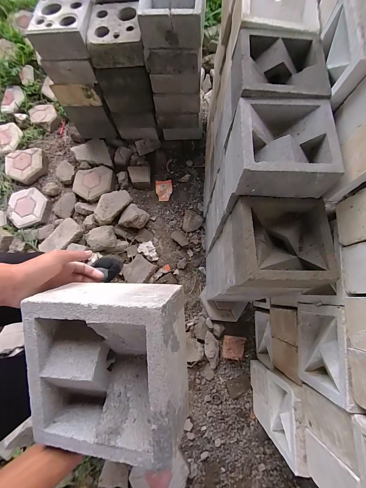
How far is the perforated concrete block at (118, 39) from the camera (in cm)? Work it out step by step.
Edges: (115, 3), (115, 68)
Real span ≈ 24.4 cm
Apparent span = 68 - 3 = 65 px
Focal length ≈ 230 px
Depth = focal length × real span / apparent span = 230 × 24.4 / 65 = 86.3 cm
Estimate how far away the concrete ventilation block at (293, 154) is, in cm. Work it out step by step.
Edges: (228, 152), (341, 152)
Real span ≈ 25.4 cm
Apparent span = 341 - 228 = 113 px
Depth = focal length × real span / apparent span = 230 × 25.4 / 113 = 51.7 cm
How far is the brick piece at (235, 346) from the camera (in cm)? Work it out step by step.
Edges: (234, 336), (234, 360)
Real span ≈ 10.8 cm
Apparent span = 360 - 336 = 24 px
Depth = focal length × real span / apparent span = 230 × 10.8 / 24 = 103.5 cm
